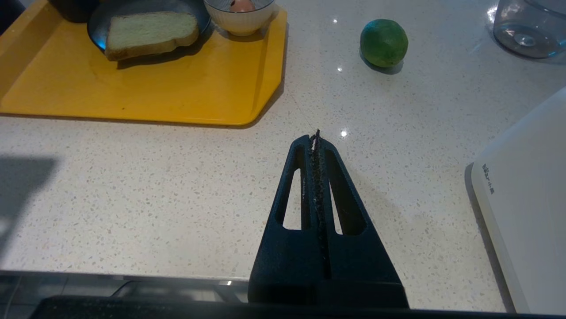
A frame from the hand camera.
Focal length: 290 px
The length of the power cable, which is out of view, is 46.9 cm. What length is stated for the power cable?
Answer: 46.9 cm
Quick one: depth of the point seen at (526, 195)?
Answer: 255 mm
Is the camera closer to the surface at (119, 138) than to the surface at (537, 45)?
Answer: yes
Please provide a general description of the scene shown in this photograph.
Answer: The photograph shows a pale, speckled countertop viewed from above, with a dark gripper extending in from the bottom edge. A yellow tray at the upper left holds a slice of bread on a dark plate and a bowl, while a round green fruit rests on the counter nearby. A clear container stands at the upper right, and part of a white object is visible along the right edge.
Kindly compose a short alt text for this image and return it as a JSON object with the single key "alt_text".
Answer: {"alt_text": "A dark gripper over a speckled pale countertop with a yellow tray of food and a round green fruit."}
